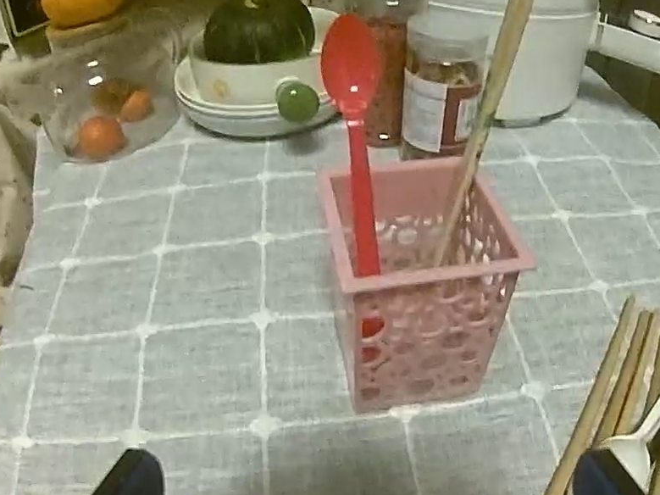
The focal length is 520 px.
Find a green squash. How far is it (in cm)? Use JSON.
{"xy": [259, 27], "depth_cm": 37.8}
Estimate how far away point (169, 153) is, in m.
0.412
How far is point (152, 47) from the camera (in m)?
0.400
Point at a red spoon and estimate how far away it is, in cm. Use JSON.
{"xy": [348, 61], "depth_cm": 21.2}
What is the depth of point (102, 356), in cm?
27.8
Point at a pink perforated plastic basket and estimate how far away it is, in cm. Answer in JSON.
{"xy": [419, 329], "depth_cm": 21.5}
